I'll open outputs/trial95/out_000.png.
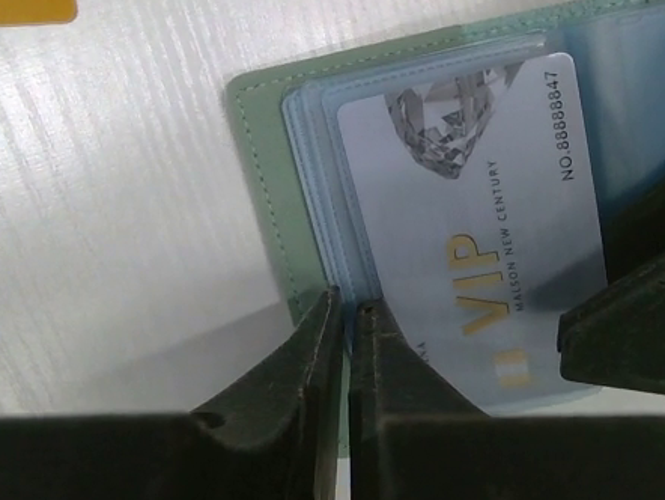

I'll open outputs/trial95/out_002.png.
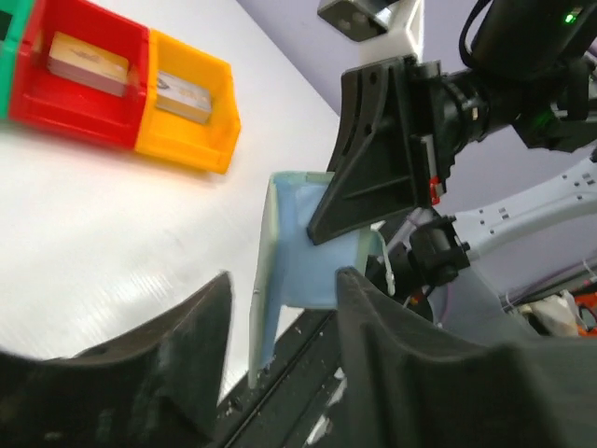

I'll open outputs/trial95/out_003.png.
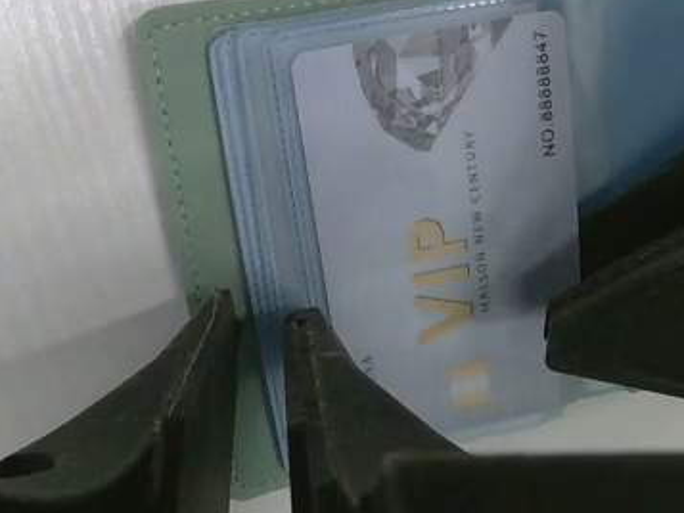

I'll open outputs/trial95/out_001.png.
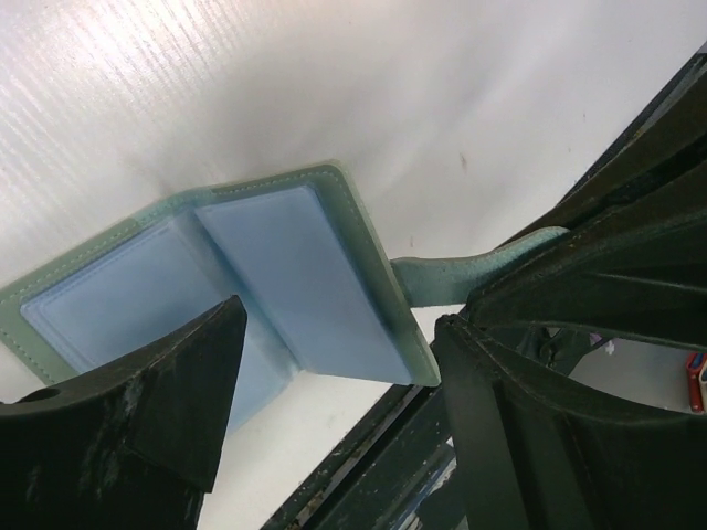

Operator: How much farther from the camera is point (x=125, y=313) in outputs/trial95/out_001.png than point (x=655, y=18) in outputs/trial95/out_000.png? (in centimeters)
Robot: 3.2 centimetres
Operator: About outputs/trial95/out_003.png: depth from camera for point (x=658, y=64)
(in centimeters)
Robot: Approximately 16.3 centimetres
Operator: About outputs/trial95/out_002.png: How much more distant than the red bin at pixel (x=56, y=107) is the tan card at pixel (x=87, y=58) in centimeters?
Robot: Approximately 8.3 centimetres
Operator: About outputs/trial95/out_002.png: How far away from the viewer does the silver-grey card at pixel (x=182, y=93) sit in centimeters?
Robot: Approximately 53.5 centimetres
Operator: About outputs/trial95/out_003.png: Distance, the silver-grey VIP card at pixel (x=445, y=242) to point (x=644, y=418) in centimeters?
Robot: Approximately 8.7 centimetres
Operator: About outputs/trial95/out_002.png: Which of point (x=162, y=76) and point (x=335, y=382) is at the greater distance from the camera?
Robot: Point (x=162, y=76)
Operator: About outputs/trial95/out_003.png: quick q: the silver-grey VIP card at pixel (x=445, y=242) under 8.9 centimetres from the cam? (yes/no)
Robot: No
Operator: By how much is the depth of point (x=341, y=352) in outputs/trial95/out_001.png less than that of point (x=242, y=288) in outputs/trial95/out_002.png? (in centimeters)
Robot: 27.4 centimetres
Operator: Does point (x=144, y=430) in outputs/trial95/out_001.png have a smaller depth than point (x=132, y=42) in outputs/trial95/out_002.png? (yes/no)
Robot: Yes
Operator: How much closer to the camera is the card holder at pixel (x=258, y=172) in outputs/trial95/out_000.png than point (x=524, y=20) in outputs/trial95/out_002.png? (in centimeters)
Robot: 7.5 centimetres
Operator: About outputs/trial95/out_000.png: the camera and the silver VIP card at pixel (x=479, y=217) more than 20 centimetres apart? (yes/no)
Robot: No
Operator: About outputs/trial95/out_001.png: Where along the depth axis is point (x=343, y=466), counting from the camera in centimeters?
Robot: Approximately 27.1 centimetres
